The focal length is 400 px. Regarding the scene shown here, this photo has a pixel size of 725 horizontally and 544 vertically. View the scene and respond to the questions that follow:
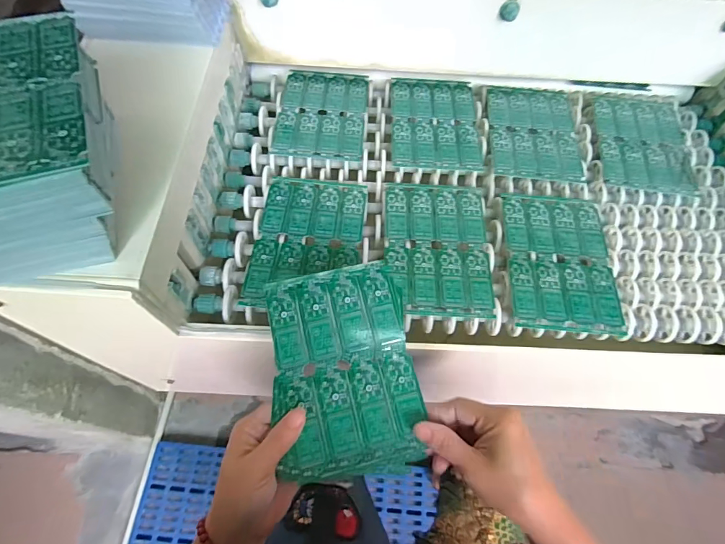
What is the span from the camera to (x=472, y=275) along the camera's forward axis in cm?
44.9

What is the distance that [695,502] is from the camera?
4.110 ft

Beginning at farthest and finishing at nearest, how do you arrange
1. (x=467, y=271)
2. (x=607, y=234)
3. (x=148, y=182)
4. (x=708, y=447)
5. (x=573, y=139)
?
(x=708, y=447) > (x=573, y=139) > (x=607, y=234) > (x=467, y=271) > (x=148, y=182)

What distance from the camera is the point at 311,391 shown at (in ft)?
1.158

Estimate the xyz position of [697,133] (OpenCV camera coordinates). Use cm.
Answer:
(48.9, -20.2, 58.9)

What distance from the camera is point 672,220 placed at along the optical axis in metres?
0.516

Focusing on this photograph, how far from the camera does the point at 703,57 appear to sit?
0.570m

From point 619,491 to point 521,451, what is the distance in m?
1.290

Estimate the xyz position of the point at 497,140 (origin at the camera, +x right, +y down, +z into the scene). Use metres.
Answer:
(0.185, -0.180, 0.553)

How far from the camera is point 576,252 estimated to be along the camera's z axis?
0.472 m

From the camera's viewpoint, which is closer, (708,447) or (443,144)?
(443,144)

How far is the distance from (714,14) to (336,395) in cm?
67.2

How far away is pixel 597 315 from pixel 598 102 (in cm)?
35.7

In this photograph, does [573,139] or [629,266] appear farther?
[573,139]

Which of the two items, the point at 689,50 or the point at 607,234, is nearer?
the point at 607,234

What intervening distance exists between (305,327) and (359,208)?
0.179 meters

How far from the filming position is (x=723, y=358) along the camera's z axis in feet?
2.248

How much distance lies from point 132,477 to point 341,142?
4.102 feet

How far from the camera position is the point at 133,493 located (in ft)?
3.976

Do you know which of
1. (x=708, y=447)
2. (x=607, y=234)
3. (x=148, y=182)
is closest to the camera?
(x=148, y=182)

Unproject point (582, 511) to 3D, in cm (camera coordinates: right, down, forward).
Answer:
(70.5, 76.7, 129.0)

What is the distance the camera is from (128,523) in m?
1.168

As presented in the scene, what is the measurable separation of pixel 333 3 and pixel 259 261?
1.408 ft
